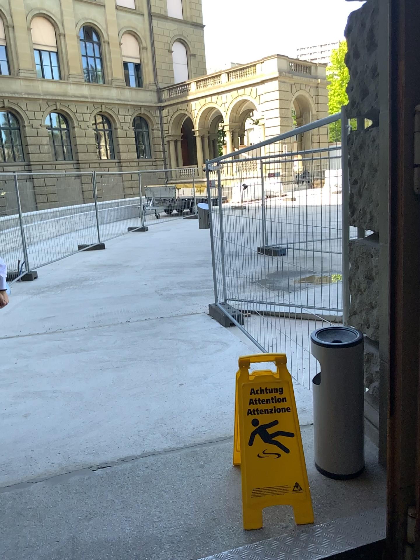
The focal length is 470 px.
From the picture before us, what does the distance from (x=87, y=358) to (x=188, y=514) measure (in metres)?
2.57

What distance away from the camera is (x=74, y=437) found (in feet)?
8.50

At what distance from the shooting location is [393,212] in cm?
140

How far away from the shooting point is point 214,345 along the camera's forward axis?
428 cm

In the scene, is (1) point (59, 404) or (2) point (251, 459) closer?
(2) point (251, 459)

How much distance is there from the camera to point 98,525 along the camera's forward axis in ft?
6.11

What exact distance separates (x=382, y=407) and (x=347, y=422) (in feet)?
1.44

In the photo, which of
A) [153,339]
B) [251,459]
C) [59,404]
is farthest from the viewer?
[153,339]

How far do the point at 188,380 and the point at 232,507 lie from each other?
151cm

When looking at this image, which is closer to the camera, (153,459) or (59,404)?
(153,459)

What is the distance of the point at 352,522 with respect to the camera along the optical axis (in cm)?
178

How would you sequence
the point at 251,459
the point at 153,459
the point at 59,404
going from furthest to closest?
the point at 59,404 > the point at 153,459 > the point at 251,459

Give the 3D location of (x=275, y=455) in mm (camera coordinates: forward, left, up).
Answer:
(1852, -265, -721)

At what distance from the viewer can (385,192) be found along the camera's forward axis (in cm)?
149

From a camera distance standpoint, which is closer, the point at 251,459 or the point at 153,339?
the point at 251,459

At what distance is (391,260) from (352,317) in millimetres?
1094

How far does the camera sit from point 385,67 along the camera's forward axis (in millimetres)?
1400

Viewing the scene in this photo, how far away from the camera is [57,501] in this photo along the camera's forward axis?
2023 mm

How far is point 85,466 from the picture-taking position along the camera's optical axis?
7.46 feet

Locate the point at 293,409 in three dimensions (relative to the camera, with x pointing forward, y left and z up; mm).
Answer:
(1882, -340, -547)

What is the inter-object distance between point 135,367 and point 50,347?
54.0 inches

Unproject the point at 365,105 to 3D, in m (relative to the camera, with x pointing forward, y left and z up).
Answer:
(1.87, -0.63, 0.68)

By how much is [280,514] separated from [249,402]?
447mm
